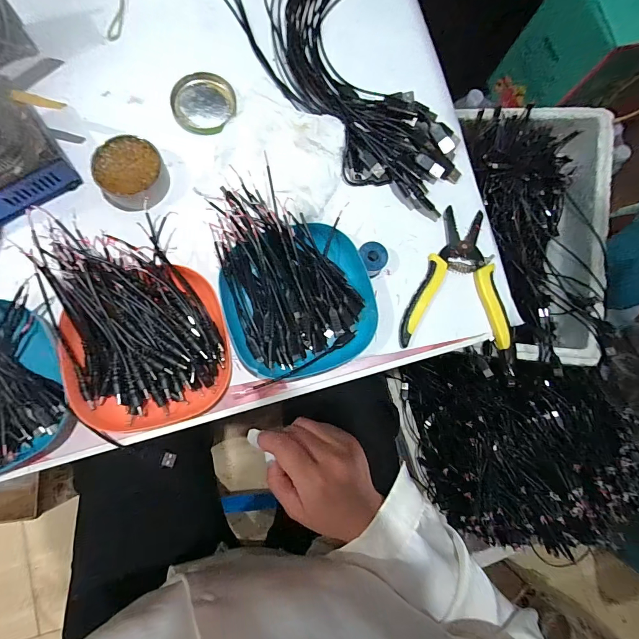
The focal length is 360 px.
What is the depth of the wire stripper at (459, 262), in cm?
38.0
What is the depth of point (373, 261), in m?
0.36
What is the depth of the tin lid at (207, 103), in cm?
38.6
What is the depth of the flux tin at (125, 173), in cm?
35.9
